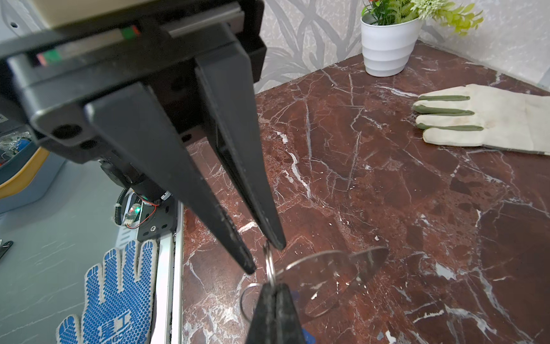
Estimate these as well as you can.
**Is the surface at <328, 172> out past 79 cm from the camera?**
no

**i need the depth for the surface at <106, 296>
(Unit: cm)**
about 32.2 cm

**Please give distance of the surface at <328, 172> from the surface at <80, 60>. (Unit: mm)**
about 364 mm

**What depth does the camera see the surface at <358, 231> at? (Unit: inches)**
about 12.3 in

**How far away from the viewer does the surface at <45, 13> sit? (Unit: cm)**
about 6.2 cm

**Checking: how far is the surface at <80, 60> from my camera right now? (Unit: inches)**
about 2.7 in

